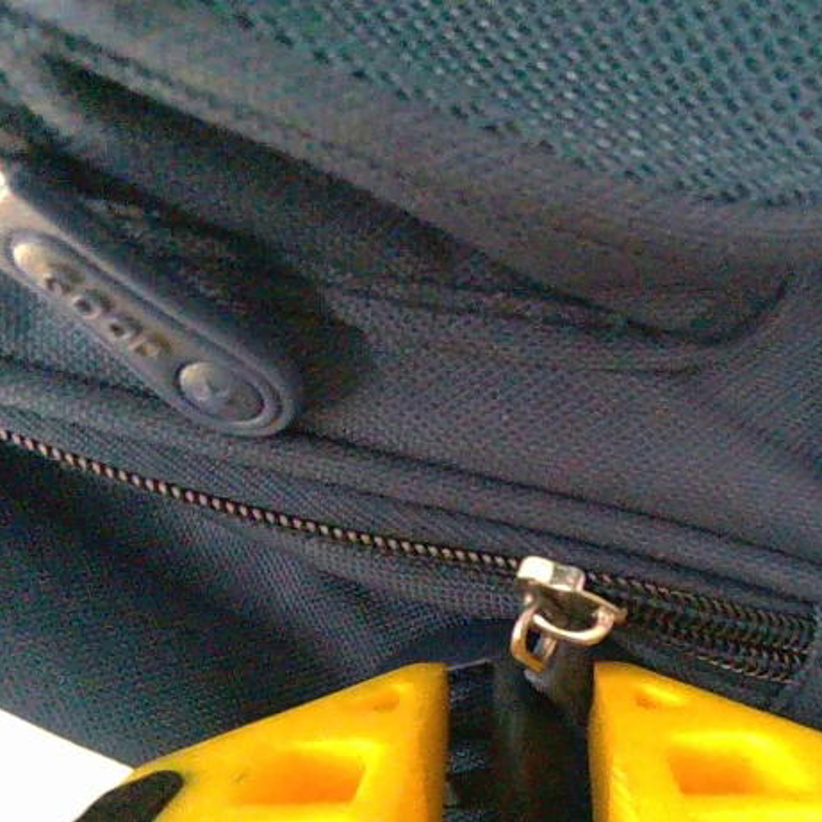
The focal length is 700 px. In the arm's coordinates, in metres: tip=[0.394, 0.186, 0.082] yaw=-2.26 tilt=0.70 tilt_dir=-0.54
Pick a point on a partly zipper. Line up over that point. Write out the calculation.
Partly zipper: at (756, 642)
Spot straight below the gripper: (518, 700)
Offset right in the picture ≈ 0.031 m
Offset up in the picture ≈ 0.008 m
Picture right, in the arm's axes = (cos(yaw), sin(yaw)) = (cos(-2.26), sin(-2.26)) = (-0.636, -0.772)
Picture up, in the arm's axes = (-sin(yaw), cos(yaw)) = (0.772, -0.636)
Move = offset right * picture right + offset up * picture up = 0.031 * (-0.636, -0.772) + 0.008 * (0.772, -0.636) = (-0.014, -0.029) m
Target = tip + move = (0.394, 0.186) + (-0.014, -0.029) = (0.380, 0.157) m
Distance to move = sqrt((-0.014)^2 + (-0.029)^2) = 0.032 m
Already lined up (within 0.02 m)? 0.032 >= 0.02, so no
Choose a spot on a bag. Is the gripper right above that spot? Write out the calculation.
Bag: at (535, 348)
Spot straight below the gripper: (518, 700)
Offset right in the picture ≈ 0.005 m
Offset up in the picture ≈ 0.039 m
Picture right, in the arm's axes = (cos(yaw), sin(yaw)) = (cos(-2.26), sin(-2.26)) = (-0.636, -0.772)
Picture up, in the arm's axes = (-sin(yaw), cos(yaw)) = (0.772, -0.636)
Move = offset right * picture right + offset up * picture up = 0.005 * (-0.636, -0.772) + 0.039 * (0.772, -0.636) = (0.027, -0.029) m
Target = tip + move = (0.394, 0.186) + (0.027, -0.029) = (0.421, 0.157) m
Distance to move = sqrt(0.027^2 + (-0.029)^2) = 0.040 m
Lined up (within 0.02 m)? 0.040 >= 0.02, so no
